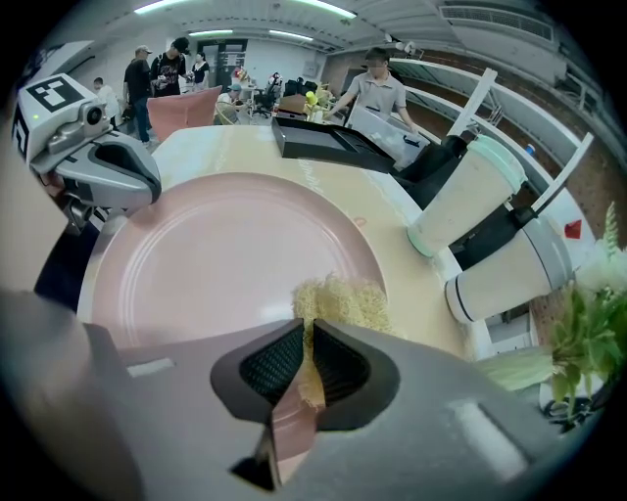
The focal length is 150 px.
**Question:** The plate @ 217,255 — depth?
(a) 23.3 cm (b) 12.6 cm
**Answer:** b

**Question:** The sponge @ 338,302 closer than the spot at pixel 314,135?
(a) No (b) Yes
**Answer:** b

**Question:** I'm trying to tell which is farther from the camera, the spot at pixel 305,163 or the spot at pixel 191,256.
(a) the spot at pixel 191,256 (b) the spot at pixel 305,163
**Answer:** b

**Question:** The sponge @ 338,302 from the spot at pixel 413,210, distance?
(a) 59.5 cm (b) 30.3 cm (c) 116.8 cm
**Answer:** b

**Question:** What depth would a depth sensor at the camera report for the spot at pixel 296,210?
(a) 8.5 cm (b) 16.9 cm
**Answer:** b

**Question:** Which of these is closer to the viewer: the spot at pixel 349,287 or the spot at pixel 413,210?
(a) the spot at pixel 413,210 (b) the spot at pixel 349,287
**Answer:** b

